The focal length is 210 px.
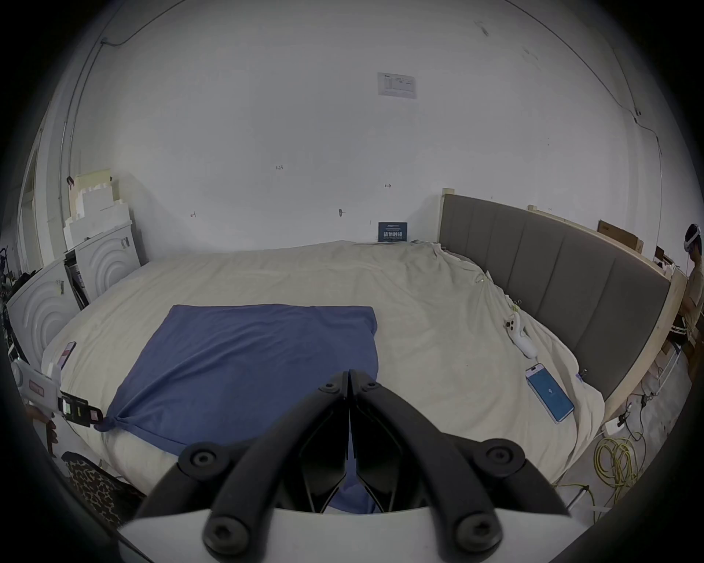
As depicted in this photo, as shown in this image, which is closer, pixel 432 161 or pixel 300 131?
pixel 300 131

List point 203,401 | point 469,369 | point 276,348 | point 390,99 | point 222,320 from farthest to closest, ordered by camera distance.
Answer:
point 390,99 > point 222,320 > point 276,348 > point 469,369 > point 203,401

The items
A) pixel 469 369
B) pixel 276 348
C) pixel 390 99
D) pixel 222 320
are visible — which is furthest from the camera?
pixel 390 99

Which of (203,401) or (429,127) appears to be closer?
(203,401)

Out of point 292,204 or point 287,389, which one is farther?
point 292,204

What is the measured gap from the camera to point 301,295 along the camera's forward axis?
64.6 centimetres

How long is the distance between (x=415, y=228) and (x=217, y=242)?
1.269m

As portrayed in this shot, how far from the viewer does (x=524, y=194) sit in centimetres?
111.5

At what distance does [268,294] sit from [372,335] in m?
0.384

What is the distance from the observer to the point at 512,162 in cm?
101.4

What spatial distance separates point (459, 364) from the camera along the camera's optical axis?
384 millimetres

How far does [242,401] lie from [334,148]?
1.175 meters

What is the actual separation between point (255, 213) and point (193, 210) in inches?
18.74

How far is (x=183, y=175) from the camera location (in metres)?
0.943

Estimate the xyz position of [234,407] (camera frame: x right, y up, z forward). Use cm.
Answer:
(-21.6, -23.1, 29.9)

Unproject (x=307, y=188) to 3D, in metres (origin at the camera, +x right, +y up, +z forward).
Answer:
(-0.253, 0.523, 1.081)

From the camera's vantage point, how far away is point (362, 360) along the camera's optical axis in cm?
40.6

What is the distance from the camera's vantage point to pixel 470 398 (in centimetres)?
31.0

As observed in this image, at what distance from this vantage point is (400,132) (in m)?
0.958

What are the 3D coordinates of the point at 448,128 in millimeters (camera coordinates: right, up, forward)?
(577, 915, 939)

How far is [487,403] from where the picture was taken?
0.956 feet

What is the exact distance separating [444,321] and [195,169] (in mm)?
1534

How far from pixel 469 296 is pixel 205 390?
29.04 inches
